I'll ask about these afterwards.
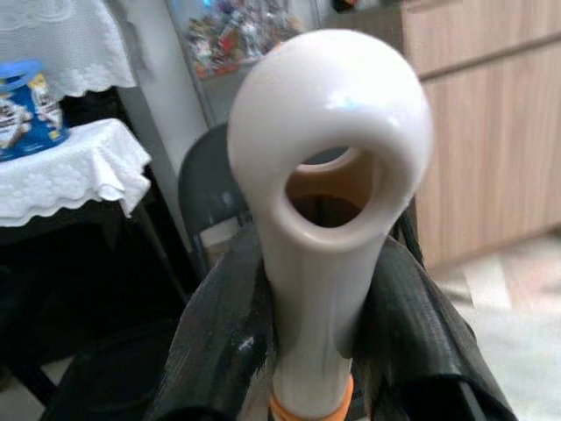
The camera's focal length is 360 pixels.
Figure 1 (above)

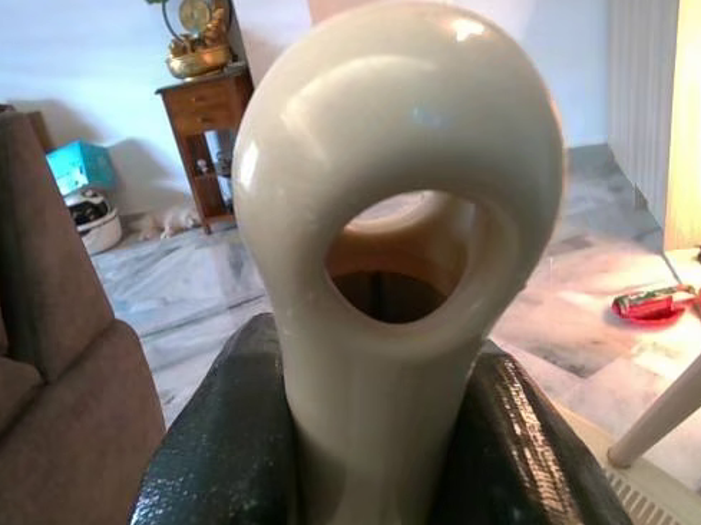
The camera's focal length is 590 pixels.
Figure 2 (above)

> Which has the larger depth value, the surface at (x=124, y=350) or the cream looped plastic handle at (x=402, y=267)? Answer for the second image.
The surface at (x=124, y=350).
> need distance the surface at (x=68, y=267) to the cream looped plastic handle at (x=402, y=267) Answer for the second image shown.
36.4 inches.
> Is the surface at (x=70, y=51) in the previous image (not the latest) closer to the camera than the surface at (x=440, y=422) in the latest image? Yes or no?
No.
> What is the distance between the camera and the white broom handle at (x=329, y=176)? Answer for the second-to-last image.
2.6 inches.
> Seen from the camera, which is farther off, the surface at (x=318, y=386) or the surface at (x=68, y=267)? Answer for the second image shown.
The surface at (x=68, y=267).
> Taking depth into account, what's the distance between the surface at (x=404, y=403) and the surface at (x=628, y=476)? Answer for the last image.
18.6 inches.
